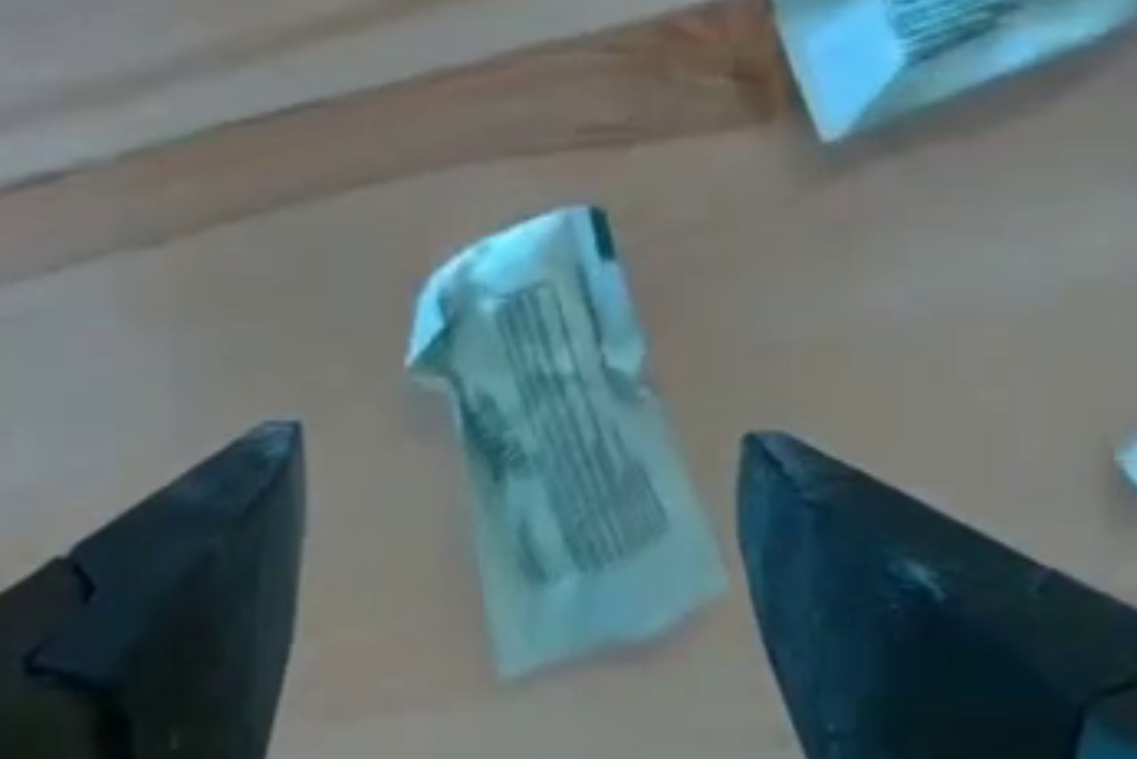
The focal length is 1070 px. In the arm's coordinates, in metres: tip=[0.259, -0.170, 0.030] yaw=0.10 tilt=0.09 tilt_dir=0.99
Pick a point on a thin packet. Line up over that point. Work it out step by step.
Thin packet: pixel (596, 540)
Spot straight below the gripper: (505, 384)
Offset right in the image ≈ 0.014 m
Offset up in the image ≈ -0.024 m
Image right, in the arm's axes = (cos(yaw), sin(yaw)) = (cos(0.10), sin(0.10)) = (0.995, 0.100)
Image up, in the arm's axes = (-sin(yaw), cos(yaw)) = (-0.100, 0.995)
Move = offset right · image right + offset up · image up = 0.014 · (0.995, 0.100) + (-0.024) · (-0.100, 0.995) = (0.016, -0.022) m
Goal = tip + move = (0.259, -0.170) + (0.016, -0.022) = (0.275, -0.192) m
Distance to move = √(0.016² + (-0.022)²) = 0.027 m
Lined up before moving (within 0.02 m)? 0.027 ≥ 0.02, so no
